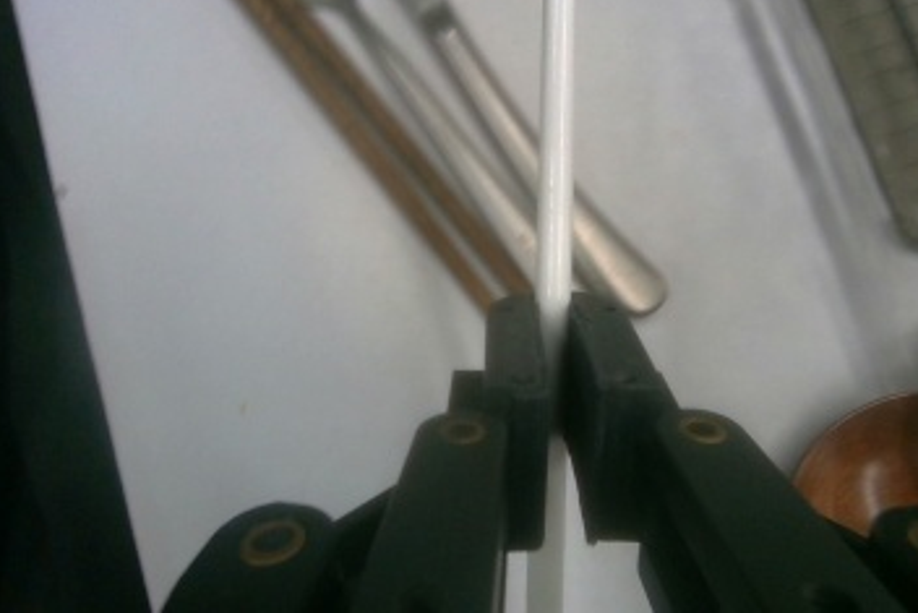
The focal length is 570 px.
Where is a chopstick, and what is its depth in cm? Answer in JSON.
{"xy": [371, 131], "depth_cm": 17.4}
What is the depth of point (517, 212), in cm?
17.4
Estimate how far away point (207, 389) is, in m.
0.163
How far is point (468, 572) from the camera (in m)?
0.049
